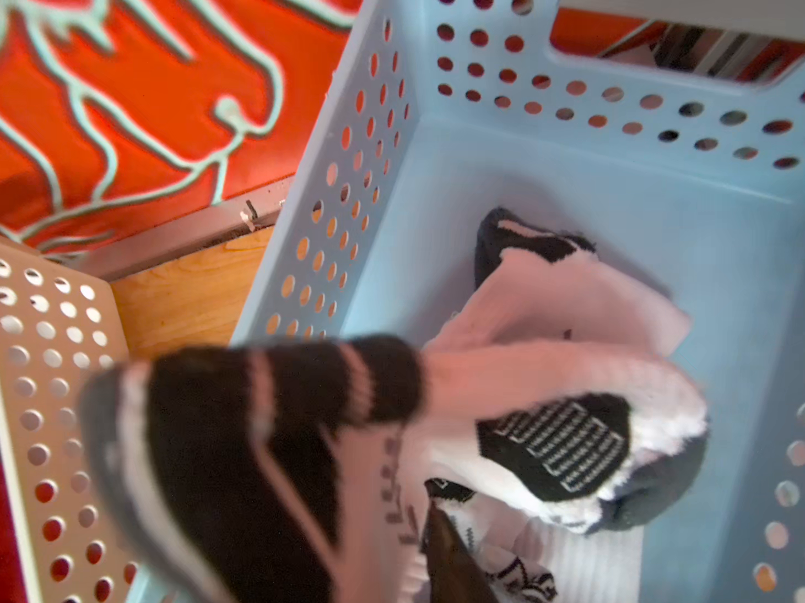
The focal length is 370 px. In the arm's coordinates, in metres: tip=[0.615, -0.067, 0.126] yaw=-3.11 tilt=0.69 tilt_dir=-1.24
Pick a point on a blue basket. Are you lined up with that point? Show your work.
Blue basket: at (719, 205)
Where the gripper would land if it went straight down: (416, 467)
Gap right in the picture ≈ 0.142 m
Gap up in the picture ≈ 0.113 m
Picture right, in the arm's axes = (cos(yaw), sin(yaw)) = (cos(-3.11), sin(-3.11)) = (-1.000, -0.032)
Picture up, in the arm's axes = (-sin(yaw), cos(yaw)) = (0.032, -1.000)
Move = gap right * picture right + gap up * picture up = 0.142 * (-1.000, -0.032) + 0.113 * (0.032, -1.000) = (-0.138, -0.118) m
Target = tip + move = (0.615, -0.067) + (-0.138, -0.118) = (0.477, -0.185) m
Length of the move = sqrt((-0.138)^2 + (-0.118)^2) = 0.182 m
Lined up (within 0.02 m)? 0.182 >= 0.02, so no
